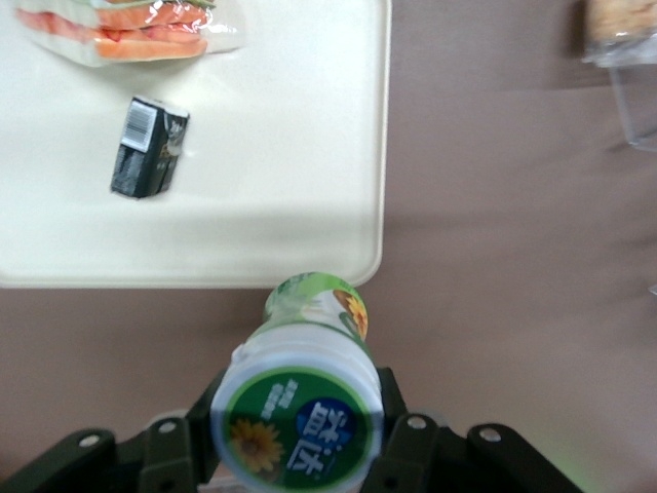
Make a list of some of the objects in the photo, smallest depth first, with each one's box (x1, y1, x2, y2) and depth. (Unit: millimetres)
1. packaged sandwich: [14, 0, 244, 66], 228 mm
2. packaged sandwich: [585, 0, 657, 68], 281 mm
3. small black box: [111, 97, 189, 198], 290 mm
4. white tray: [0, 0, 391, 288], 350 mm

